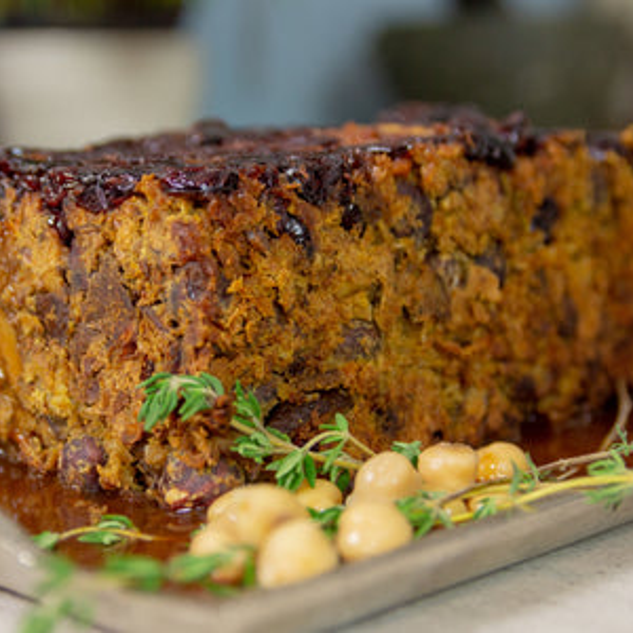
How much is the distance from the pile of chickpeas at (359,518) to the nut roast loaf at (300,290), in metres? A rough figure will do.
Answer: 0.08
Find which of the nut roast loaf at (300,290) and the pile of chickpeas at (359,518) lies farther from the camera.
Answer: nut roast loaf
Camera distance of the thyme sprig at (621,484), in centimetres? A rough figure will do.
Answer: 39
